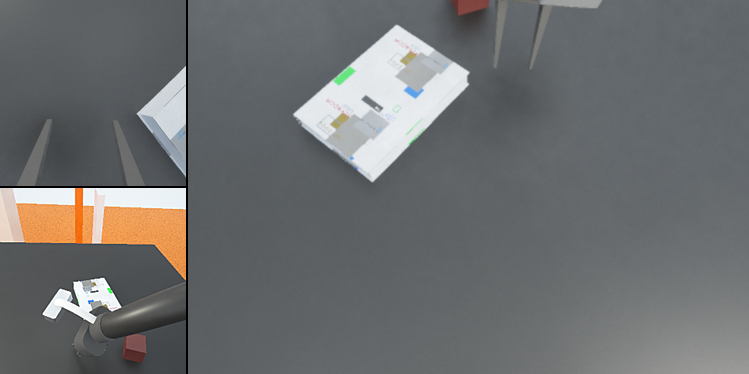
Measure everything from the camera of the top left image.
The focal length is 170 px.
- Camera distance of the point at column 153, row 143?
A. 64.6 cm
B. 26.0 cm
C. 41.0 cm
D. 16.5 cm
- D. 16.5 cm
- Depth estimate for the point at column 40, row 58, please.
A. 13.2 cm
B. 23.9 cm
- A. 13.2 cm
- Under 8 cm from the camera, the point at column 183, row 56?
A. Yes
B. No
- B. No
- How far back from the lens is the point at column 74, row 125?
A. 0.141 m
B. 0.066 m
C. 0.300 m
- A. 0.141 m
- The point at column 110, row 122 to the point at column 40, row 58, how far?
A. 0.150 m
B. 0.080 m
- B. 0.080 m
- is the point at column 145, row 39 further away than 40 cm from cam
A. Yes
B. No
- B. No
